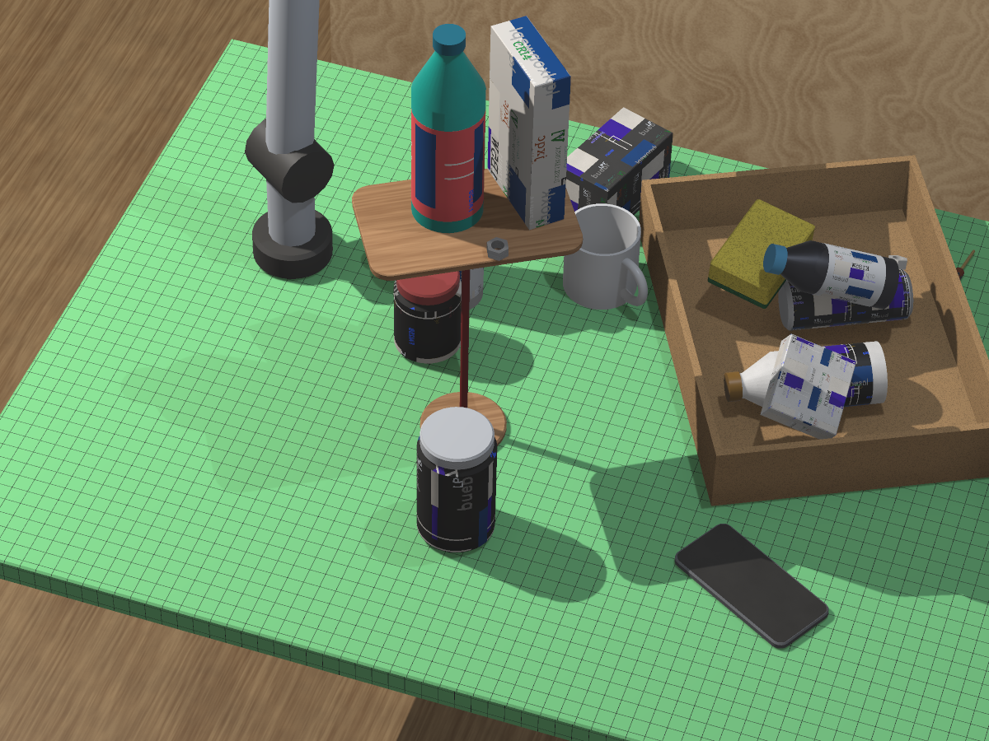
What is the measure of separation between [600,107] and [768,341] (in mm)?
750

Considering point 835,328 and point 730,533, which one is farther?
point 835,328

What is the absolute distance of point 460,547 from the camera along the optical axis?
3088 mm

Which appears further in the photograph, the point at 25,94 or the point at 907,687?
the point at 25,94

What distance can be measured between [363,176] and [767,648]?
77.2 centimetres

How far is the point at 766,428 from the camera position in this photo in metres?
3.22

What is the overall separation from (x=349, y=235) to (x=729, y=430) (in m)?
0.49

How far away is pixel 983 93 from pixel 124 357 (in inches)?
44.32

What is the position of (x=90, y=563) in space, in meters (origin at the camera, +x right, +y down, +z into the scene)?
(-0.395, 0.189, 3.082)

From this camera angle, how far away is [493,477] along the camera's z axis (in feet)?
10.00

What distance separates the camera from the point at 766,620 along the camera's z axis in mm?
3038

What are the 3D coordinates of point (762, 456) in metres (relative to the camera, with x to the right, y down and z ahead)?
(0.264, 0.085, 3.105)

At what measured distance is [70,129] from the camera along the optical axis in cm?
453.7

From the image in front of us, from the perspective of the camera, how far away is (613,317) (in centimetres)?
332.8

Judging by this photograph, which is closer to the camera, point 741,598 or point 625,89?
point 741,598

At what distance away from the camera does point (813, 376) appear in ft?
10.34

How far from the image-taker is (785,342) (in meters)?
3.16
